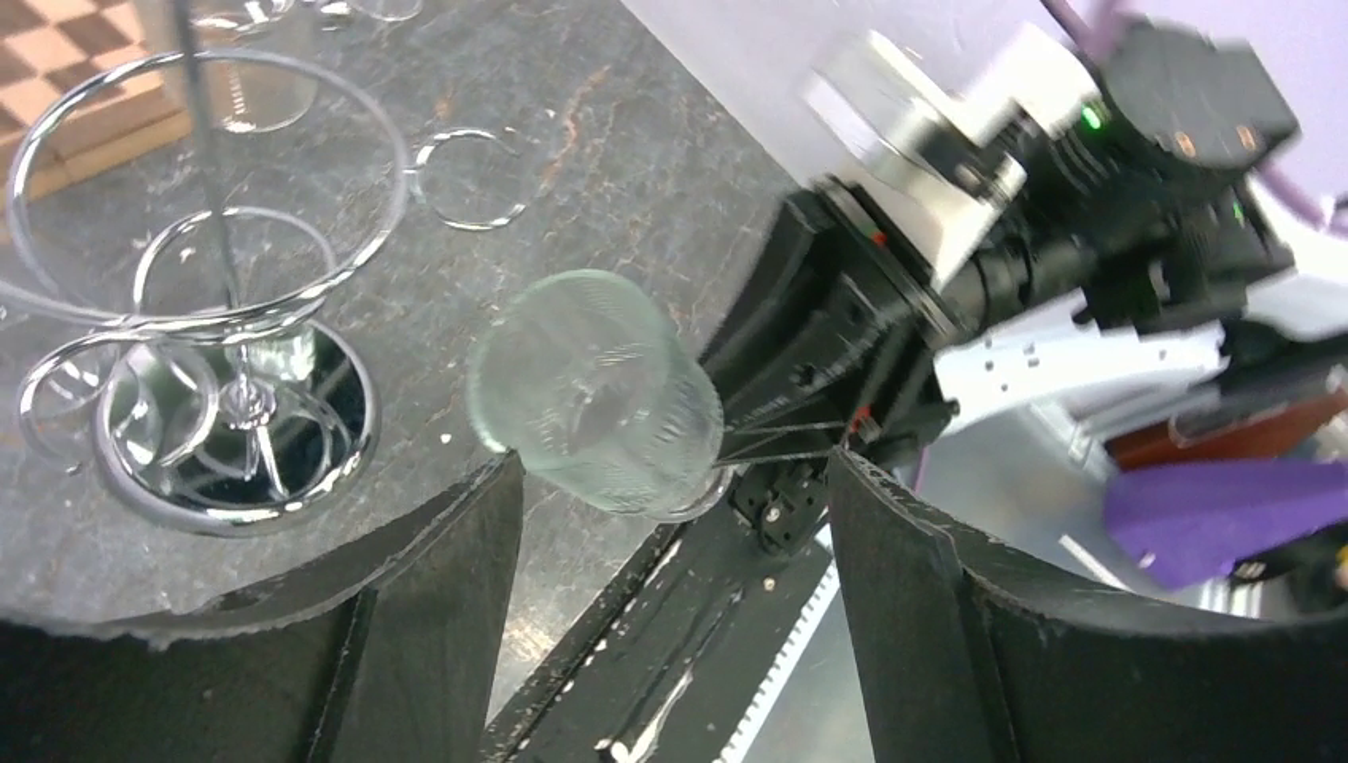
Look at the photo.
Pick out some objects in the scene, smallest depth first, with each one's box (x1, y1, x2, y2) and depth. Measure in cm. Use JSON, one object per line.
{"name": "clear drinking glass", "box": [467, 270, 725, 521], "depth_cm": 20.4}
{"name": "metal cup rack", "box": [0, 0, 413, 537], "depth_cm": 40.3}

